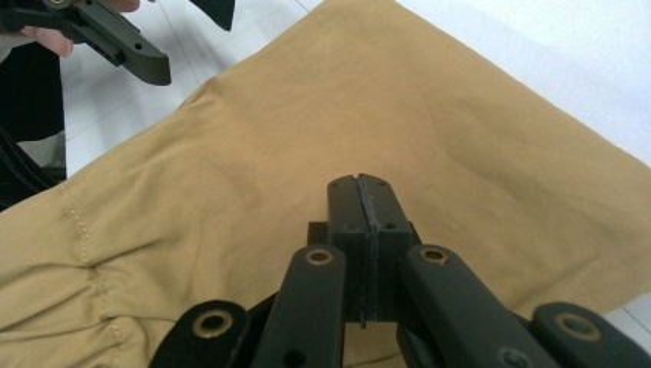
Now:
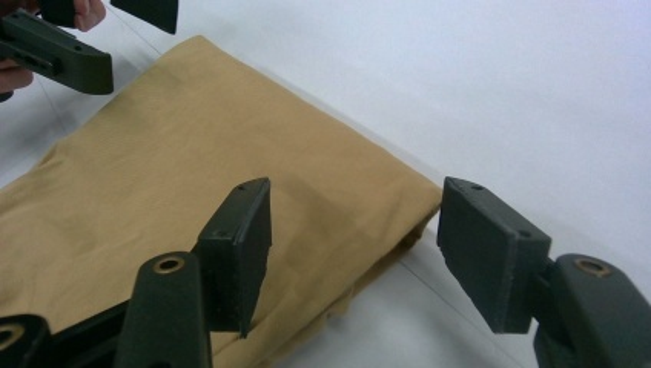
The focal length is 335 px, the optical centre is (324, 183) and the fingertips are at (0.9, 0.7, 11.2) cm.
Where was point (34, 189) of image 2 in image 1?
[191, 126]
